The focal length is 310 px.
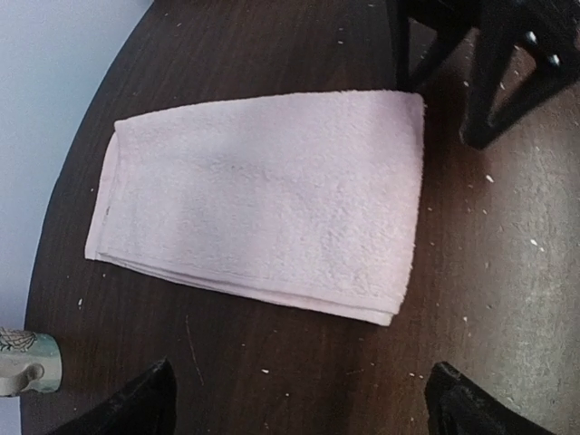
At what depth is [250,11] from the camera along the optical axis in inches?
12.51

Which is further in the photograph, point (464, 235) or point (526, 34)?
point (464, 235)

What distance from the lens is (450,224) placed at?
0.569 feet

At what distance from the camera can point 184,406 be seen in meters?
0.198

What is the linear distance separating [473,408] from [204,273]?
183 millimetres

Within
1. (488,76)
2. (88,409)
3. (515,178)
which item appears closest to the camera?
(488,76)

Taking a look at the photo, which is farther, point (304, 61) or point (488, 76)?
point (304, 61)

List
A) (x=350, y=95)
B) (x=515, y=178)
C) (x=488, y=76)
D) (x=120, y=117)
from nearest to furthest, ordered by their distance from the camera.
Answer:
(x=488, y=76), (x=515, y=178), (x=350, y=95), (x=120, y=117)

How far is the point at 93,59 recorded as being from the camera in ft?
1.294

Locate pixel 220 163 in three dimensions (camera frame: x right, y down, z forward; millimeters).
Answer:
(-60, -49, 228)

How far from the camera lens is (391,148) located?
186mm

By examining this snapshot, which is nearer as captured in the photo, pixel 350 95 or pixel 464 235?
pixel 464 235

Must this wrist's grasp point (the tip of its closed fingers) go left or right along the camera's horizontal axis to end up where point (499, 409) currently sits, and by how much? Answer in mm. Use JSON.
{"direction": "right", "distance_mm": 51}

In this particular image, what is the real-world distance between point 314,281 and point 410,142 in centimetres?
10.8

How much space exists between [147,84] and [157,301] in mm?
289

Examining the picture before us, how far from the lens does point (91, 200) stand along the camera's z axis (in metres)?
0.314

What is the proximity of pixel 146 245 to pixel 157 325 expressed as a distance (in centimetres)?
6.8

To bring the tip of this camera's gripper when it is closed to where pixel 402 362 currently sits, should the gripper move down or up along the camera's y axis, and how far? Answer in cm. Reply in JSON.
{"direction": "down", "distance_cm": 2.7}

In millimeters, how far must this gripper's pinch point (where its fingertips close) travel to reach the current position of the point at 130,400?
54

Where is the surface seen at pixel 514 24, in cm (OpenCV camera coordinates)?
(8.4, -7.9, 8.0)

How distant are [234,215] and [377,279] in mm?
107

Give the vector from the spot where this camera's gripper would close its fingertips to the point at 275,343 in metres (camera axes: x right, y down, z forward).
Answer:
(-0.016, 0.023, 0.097)

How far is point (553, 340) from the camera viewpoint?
0.426 ft

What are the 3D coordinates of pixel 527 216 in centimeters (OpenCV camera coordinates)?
(14.6, -0.7, 15.6)

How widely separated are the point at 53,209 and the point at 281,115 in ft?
1.254

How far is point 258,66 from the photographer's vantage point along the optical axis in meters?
0.274

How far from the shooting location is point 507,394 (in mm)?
131
